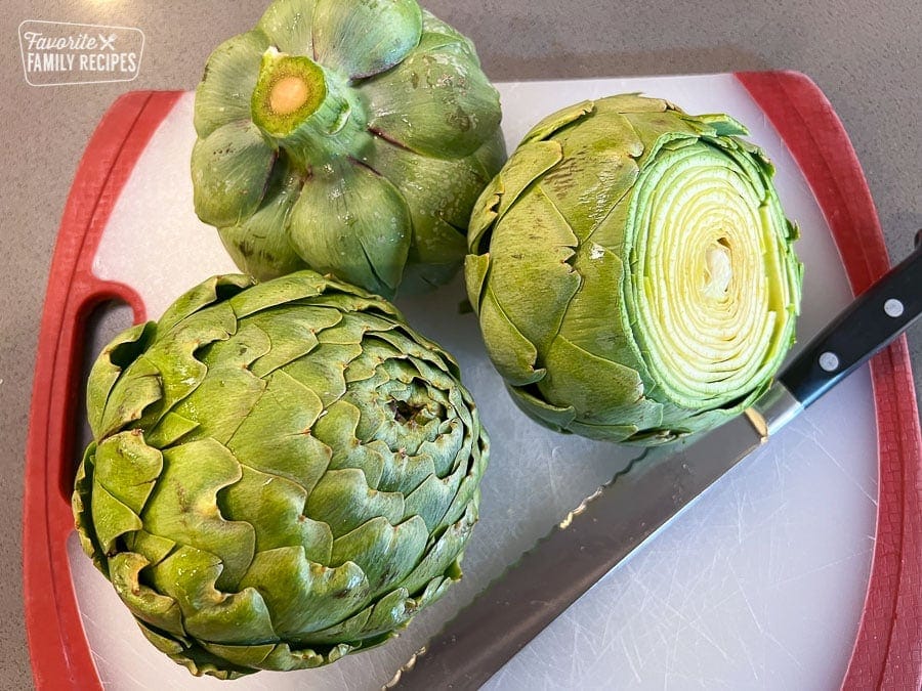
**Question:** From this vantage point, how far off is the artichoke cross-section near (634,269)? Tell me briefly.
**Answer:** 30 centimetres, roughly.

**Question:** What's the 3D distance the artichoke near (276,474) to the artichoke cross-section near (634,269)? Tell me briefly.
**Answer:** Straight line: 11 centimetres.

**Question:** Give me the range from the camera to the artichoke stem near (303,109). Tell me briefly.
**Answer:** About 31 centimetres from the camera.

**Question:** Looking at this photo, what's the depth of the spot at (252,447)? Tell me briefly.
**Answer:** 29 centimetres.

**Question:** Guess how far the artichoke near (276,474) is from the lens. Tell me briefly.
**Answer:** Its depth is about 29 centimetres.

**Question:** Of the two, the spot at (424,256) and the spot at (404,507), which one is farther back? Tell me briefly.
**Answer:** I think the spot at (424,256).

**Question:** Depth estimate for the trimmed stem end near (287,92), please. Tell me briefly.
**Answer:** Roughly 32 centimetres.

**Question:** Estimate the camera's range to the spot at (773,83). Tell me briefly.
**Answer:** 41 centimetres, roughly.

